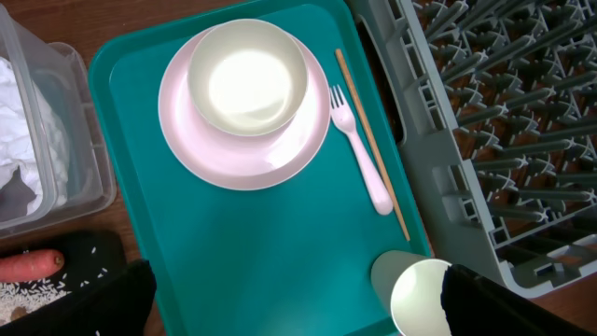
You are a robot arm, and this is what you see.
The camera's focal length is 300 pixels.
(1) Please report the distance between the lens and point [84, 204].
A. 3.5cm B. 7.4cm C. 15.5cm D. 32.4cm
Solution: D.
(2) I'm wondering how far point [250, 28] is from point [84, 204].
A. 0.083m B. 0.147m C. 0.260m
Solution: C.
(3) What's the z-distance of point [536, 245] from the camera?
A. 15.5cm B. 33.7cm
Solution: B.
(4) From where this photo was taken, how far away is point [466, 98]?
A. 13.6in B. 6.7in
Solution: A.
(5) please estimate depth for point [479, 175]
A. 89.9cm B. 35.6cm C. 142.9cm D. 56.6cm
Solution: B.
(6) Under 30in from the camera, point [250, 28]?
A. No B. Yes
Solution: B.
